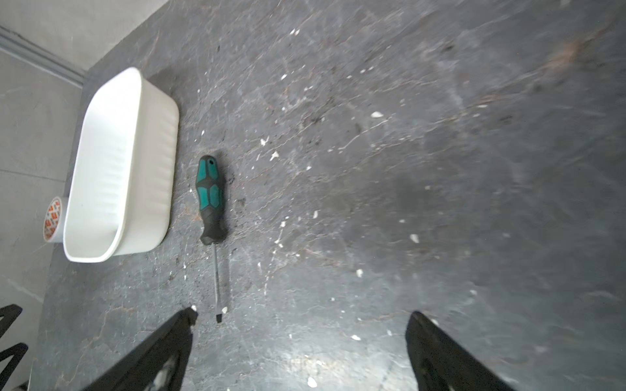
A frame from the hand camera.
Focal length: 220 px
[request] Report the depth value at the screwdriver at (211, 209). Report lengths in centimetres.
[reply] 24.9 cm
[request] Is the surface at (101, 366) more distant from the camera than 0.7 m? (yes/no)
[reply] No
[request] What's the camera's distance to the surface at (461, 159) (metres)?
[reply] 0.165 m
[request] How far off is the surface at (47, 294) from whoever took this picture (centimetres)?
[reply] 47.1 cm
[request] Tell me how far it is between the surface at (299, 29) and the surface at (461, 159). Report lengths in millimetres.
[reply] 224 mm
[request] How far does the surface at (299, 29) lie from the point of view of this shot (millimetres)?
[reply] 262 mm
